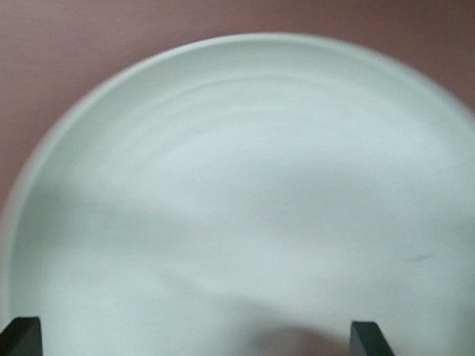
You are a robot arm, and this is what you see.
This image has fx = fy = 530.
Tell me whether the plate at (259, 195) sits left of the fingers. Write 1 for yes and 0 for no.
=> 0
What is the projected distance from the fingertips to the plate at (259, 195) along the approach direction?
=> 0.075 m
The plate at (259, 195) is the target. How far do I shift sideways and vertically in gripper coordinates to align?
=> right: 0.022 m and up: 0.027 m
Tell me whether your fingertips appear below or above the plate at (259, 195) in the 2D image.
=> below
